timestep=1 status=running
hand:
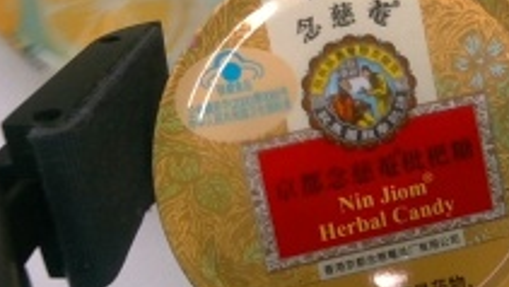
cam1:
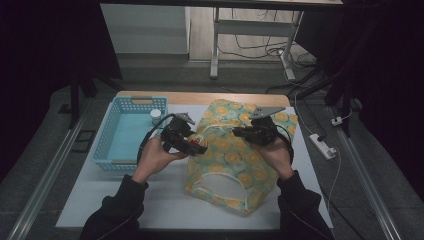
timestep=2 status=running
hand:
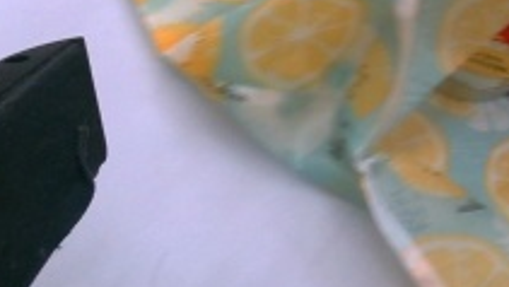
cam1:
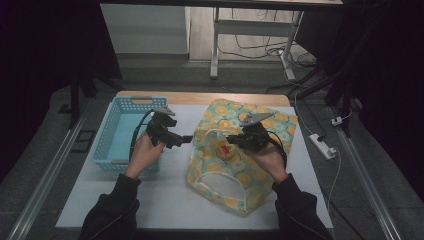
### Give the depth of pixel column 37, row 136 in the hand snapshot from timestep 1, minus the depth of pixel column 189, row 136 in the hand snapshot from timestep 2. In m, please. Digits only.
-0.152

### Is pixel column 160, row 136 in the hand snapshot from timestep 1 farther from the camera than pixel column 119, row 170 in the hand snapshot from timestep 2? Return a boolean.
False

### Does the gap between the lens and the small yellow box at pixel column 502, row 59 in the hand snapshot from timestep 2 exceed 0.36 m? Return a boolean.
False

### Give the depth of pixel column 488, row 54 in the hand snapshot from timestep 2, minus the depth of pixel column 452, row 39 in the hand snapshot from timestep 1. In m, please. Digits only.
0.149

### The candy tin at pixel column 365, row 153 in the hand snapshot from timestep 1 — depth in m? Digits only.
0.076

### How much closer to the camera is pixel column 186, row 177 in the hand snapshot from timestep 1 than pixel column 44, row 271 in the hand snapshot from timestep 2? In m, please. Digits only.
0.119

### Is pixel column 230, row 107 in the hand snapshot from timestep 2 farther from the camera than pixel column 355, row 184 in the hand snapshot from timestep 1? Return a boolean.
True

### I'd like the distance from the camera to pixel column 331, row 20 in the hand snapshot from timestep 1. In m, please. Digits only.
0.075

